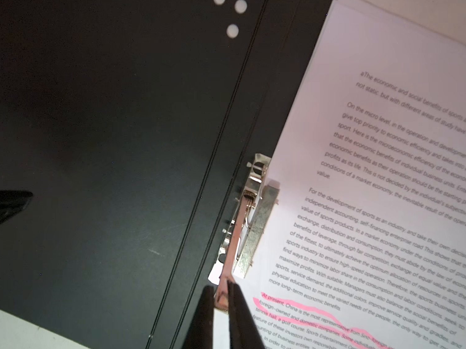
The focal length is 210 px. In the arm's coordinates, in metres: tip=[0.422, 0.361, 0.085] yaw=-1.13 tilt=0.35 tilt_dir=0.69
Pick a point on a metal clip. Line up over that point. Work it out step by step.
Metal clip: pixel (256, 224)
Spot straight below the gripper: (225, 235)
Offset right in the image ≈ 0.023 m
Offset up in the image ≈ 0.009 m
Image right, in the arm's axes = (cos(yaw), sin(yaw)) = (cos(-1.13), sin(-1.13)) = (0.427, -0.904)
Image up, in the arm's axes = (-sin(yaw), cos(yaw)) = (0.904, 0.427)
Move = offset right · image right + offset up · image up = 0.023 · (0.427, -0.904) + 0.009 · (0.904, 0.427) = (0.018, -0.017) m
New position = tip + move = (0.422, 0.361) + (0.018, -0.017) = (0.440, 0.344) m
Length of the move = √(0.018² + (-0.017)²) = 0.025 m
Lined up already (within 0.02 m)? 0.025 ≥ 0.02, so no
